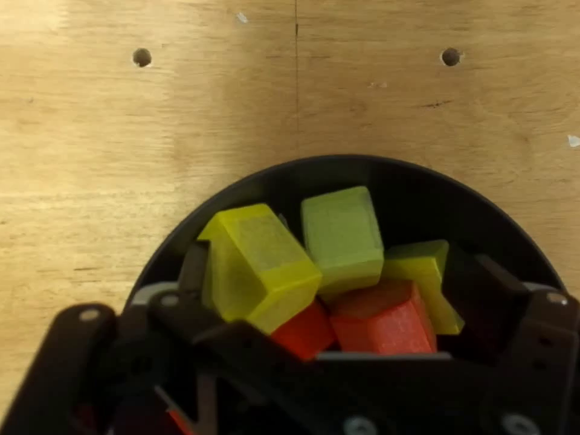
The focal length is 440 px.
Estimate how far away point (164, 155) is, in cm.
22.6
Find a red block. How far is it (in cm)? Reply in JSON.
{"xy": [403, 330], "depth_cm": 16.6}
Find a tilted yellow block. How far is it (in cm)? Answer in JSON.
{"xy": [264, 247], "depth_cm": 16.4}
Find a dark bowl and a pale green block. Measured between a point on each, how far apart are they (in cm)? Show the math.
Dark bowl: at (444, 211), depth: about 17.1 cm
Pale green block: at (339, 241), depth: about 17.5 cm
Difference in the image plane: about 4.2 cm
Depth difference = 17.5 - 17.1 = 0.4 cm
Total distance = sqrt(difference in the image plane^2 + depth difference^2) = sqrt(4.2^2 + 0.4^2) = 4.2 cm
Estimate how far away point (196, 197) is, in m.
0.225
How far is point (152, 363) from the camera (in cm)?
11.4
